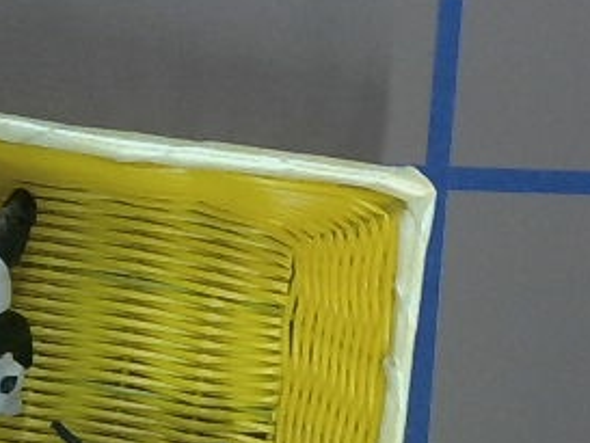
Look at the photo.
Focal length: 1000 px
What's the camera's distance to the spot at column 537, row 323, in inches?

16.7 inches, roughly.

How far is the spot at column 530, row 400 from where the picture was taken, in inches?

16.8 inches or so.

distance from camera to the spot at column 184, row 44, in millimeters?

The depth is 399 millimeters.

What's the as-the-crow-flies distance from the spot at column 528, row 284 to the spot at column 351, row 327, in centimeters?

Around 9.9 centimeters.

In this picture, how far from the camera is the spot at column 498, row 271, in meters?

Approximately 0.421 meters.

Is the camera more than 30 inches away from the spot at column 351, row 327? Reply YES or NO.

NO

